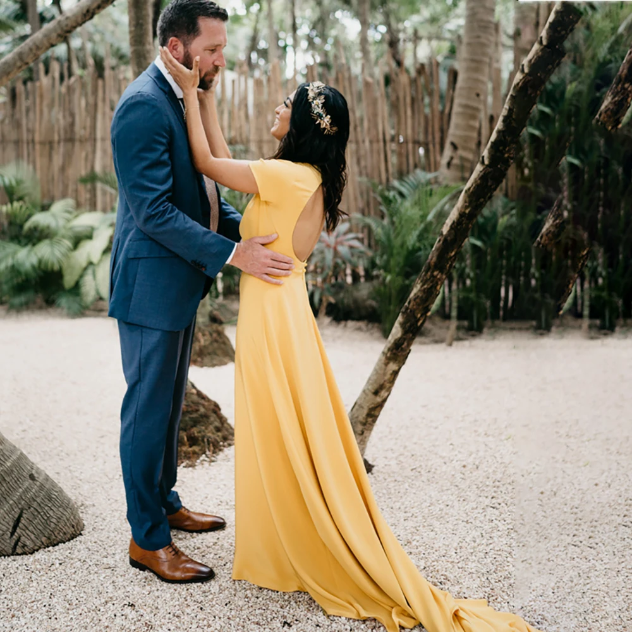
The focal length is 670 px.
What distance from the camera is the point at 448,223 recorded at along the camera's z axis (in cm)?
291

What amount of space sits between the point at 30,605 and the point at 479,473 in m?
2.11

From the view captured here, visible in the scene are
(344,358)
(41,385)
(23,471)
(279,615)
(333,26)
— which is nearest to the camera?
(279,615)

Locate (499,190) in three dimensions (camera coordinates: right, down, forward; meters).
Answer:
(1.83, -1.25, 6.67)

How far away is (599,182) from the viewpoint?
6043mm

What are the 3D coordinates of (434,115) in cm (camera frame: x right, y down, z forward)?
(125, -211, 704)

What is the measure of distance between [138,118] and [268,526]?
4.47ft

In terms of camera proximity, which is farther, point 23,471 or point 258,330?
point 23,471

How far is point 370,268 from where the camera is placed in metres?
6.84

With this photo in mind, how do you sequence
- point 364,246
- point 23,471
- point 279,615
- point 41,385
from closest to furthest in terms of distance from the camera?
point 279,615 → point 23,471 → point 41,385 → point 364,246

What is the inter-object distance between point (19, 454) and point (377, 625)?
153cm

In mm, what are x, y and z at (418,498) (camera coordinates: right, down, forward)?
(468, 833, 3043)

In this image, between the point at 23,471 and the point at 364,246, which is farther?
the point at 364,246

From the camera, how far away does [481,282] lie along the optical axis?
6.34 meters

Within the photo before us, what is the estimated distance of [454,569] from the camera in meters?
2.41

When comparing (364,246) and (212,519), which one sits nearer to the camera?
(212,519)

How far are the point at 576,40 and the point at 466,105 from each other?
1166 millimetres

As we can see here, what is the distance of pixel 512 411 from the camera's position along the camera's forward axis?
4273 millimetres

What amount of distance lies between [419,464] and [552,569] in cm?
109

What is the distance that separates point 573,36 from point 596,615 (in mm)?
5883

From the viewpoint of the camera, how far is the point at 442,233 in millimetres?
2900

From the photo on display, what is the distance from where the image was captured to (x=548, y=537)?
2.70 meters

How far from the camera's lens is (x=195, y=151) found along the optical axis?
218 cm
